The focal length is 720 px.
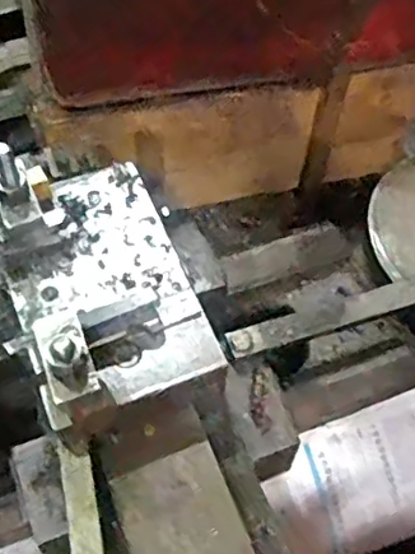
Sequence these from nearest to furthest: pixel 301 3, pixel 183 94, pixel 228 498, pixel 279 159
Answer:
1. pixel 228 498
2. pixel 301 3
3. pixel 183 94
4. pixel 279 159

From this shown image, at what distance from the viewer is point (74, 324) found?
413mm

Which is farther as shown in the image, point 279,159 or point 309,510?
point 279,159

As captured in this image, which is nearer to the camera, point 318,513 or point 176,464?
point 176,464

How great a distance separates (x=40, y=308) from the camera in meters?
0.47

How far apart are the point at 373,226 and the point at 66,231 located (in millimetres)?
247

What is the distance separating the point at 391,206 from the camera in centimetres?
58.8

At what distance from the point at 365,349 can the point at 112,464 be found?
8.45 inches

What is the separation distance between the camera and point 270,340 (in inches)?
19.71

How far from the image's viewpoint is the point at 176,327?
462 millimetres

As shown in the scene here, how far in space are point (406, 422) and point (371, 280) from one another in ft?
0.40

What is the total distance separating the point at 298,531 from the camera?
57.1cm

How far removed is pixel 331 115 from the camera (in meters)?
0.68

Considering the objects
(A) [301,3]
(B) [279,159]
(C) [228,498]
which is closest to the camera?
(C) [228,498]

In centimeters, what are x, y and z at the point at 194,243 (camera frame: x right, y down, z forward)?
(-1.1, -2.6, 56.7)

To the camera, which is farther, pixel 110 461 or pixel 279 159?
pixel 279 159

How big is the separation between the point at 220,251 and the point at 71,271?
0.29m

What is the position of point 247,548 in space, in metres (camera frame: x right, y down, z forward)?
(0.023, 0.159, 0.432)

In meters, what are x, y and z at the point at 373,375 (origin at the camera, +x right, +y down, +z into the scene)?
(0.118, 0.069, 0.519)

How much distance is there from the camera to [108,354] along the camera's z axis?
1.460 feet

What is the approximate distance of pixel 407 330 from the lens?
1.844 feet

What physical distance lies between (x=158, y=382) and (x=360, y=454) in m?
0.24

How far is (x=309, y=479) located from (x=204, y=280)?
183 mm
